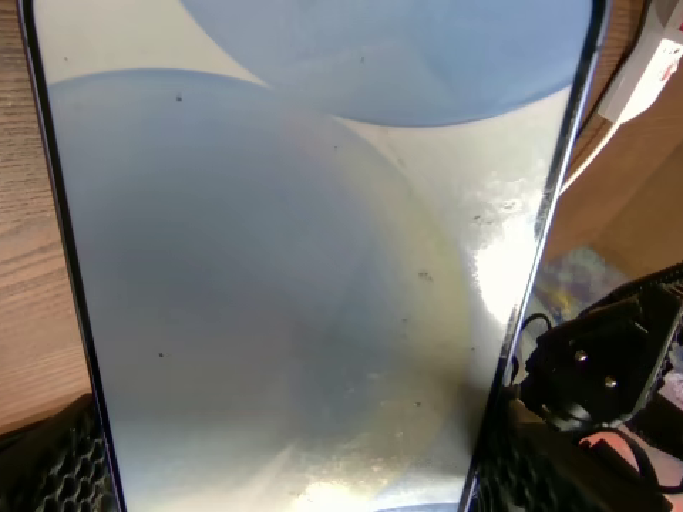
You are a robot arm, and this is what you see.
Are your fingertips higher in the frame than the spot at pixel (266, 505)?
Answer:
yes
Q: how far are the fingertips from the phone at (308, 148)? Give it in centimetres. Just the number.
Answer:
5.7
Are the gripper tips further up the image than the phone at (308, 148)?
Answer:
no
